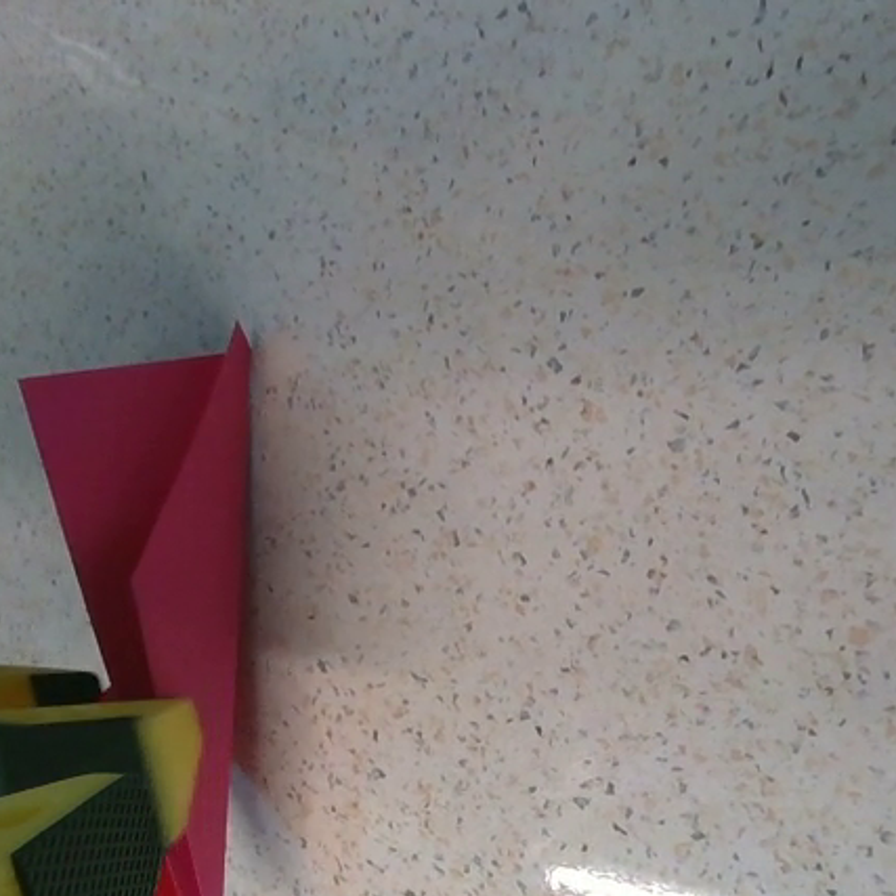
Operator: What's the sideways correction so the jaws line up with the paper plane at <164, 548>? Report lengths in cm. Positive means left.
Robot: 10.3
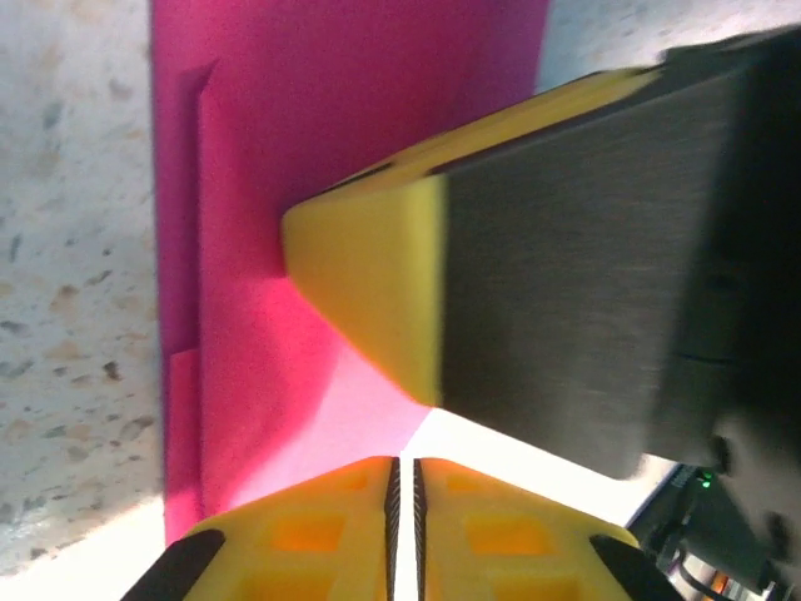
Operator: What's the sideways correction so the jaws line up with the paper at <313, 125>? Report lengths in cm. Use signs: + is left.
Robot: 1.8
